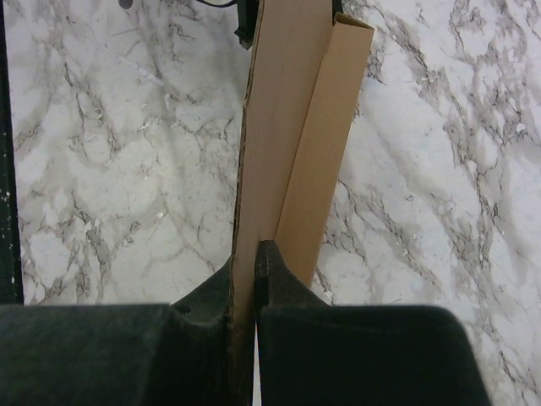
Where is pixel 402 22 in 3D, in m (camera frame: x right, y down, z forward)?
(0.153, -0.213, 0.385)

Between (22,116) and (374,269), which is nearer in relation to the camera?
(374,269)

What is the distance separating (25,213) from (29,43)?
20.0cm

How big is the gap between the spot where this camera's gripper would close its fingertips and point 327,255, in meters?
0.209

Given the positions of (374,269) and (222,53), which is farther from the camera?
(222,53)

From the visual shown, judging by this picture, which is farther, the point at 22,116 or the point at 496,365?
the point at 22,116

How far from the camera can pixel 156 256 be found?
0.346m

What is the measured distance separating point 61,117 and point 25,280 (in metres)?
0.180

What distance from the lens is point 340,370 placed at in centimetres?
3.0

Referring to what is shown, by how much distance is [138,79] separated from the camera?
37.5cm

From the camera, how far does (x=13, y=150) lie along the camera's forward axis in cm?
36.4

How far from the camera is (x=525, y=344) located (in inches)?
13.04

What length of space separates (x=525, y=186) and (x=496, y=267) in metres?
0.095

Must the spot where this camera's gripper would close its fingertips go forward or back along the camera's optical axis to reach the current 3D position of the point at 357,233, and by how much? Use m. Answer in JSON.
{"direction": "forward", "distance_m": 0.200}

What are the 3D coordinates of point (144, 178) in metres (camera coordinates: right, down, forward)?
(-0.137, -0.029, 0.358)

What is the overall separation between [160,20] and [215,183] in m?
0.208

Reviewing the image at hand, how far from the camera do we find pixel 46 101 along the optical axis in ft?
1.222

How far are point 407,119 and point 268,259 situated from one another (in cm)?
31.4

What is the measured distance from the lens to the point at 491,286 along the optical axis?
34.0cm

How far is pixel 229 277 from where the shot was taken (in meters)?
0.097

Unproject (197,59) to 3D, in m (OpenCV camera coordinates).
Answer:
(-0.086, -0.166, 0.379)

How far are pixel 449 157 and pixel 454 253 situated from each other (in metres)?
0.103

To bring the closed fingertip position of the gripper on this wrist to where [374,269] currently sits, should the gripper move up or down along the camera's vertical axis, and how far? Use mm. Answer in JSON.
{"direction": "down", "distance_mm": 49}

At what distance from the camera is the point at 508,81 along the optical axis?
14.71 inches

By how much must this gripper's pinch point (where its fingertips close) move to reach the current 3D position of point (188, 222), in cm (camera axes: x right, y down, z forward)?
(-8.1, 0.1, 20.2)
